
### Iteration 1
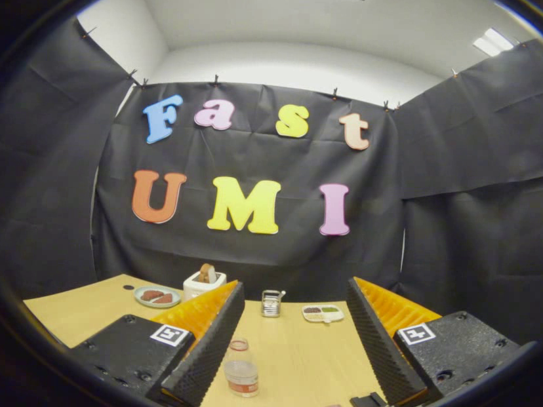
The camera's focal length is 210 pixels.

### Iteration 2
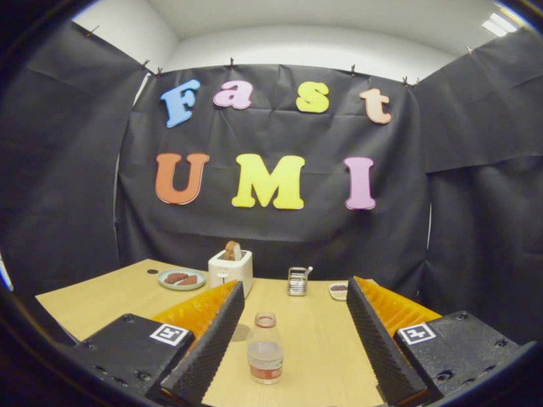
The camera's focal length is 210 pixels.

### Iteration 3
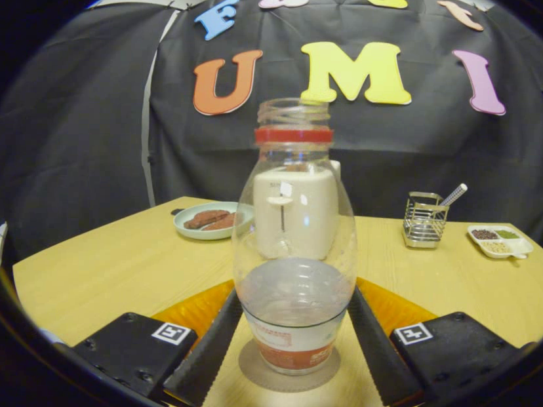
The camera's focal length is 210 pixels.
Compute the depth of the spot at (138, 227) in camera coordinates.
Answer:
54.7 centimetres
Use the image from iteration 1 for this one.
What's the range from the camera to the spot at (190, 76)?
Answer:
143.6 centimetres
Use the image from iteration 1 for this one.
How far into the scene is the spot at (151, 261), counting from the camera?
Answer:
98.7 centimetres
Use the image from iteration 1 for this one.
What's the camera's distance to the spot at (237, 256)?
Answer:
99.2 centimetres
